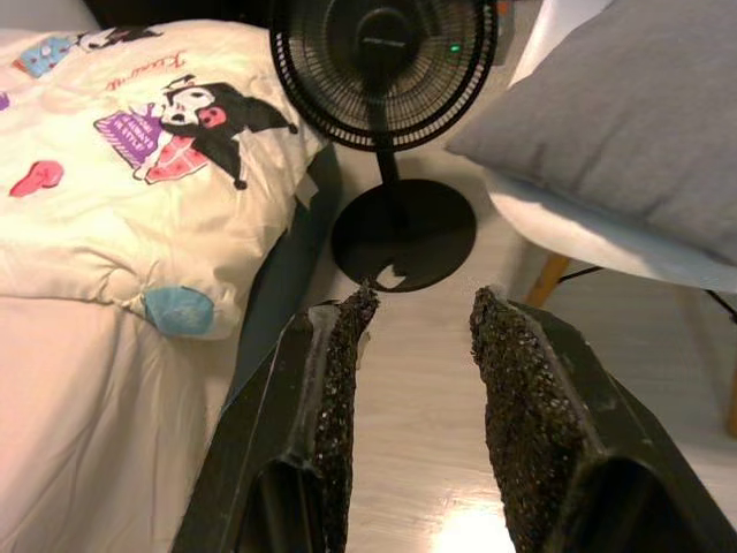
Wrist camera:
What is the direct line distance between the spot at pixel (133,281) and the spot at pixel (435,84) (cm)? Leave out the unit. 53.4
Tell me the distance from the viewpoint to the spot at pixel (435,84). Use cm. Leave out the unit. 75.0
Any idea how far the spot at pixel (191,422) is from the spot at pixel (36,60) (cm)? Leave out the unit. 75.8
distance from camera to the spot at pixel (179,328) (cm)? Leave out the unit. 55.1
